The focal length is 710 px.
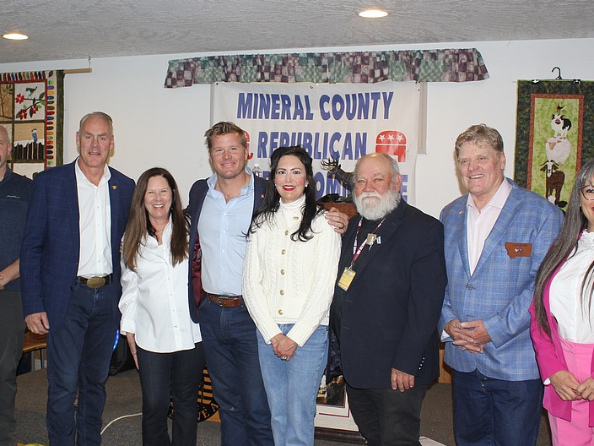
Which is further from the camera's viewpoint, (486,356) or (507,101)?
(507,101)

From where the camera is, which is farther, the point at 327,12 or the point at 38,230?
the point at 327,12

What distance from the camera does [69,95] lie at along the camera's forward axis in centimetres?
644

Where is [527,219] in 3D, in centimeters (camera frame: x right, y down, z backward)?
(91, -2, -293)

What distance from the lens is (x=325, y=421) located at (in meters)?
3.96

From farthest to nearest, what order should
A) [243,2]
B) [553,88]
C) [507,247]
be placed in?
[553,88]
[243,2]
[507,247]

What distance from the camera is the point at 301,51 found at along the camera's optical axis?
5.81 meters

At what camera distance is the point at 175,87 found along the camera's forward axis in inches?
240

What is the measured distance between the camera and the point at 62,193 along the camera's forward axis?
11.5 ft

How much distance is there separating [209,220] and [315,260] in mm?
568

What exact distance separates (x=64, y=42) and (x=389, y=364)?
159 inches

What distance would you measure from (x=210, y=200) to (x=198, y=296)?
0.45 m

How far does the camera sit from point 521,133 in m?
5.48

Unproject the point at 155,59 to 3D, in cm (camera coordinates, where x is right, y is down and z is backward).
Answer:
(-124, -144, -619)

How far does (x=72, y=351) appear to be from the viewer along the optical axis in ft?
11.5

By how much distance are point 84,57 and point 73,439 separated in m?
3.83

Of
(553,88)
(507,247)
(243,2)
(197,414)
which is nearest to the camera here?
(507,247)

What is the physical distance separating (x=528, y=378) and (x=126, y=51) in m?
4.43

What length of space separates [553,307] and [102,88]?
477 centimetres

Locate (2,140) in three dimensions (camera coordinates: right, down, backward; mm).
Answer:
(-1634, -457, -3854)

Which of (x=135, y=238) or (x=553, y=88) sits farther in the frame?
(x=553, y=88)

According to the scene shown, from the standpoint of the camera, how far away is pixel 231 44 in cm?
560

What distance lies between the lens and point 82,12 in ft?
15.0
